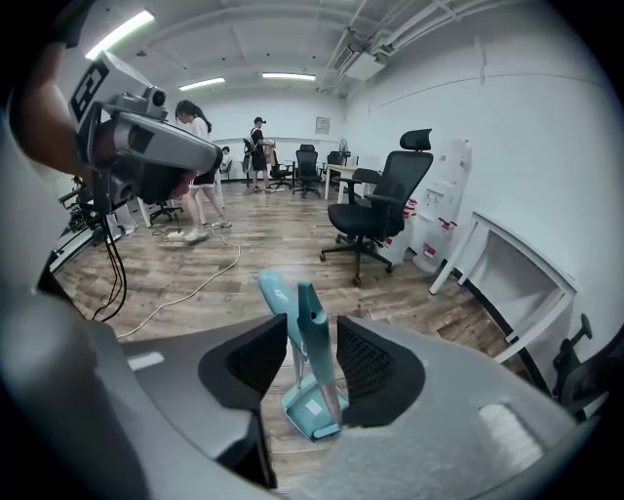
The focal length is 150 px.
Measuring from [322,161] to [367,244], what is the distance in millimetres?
4076

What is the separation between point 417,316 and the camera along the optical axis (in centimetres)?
84.3

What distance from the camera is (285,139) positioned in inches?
155.12

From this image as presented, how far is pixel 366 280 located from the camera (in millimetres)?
1140

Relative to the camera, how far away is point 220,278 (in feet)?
3.35

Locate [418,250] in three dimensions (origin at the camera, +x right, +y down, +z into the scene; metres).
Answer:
(1.198, 0.050, 1.439)

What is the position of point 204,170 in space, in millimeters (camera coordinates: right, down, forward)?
(-98, -68, 107)

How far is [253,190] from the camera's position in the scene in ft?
11.07

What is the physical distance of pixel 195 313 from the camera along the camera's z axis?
74.0cm

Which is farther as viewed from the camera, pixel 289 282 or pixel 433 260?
pixel 433 260

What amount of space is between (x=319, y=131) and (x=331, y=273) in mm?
4704

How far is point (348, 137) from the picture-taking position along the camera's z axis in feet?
11.88

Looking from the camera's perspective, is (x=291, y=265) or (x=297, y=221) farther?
(x=297, y=221)

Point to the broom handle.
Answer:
(314, 317)

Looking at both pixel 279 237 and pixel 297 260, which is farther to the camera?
pixel 279 237

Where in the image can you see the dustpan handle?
[274,300]

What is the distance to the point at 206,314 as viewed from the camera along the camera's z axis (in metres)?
0.76

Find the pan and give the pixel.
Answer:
(310, 411)

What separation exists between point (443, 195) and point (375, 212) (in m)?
0.75

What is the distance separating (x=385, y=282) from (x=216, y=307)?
4.170ft
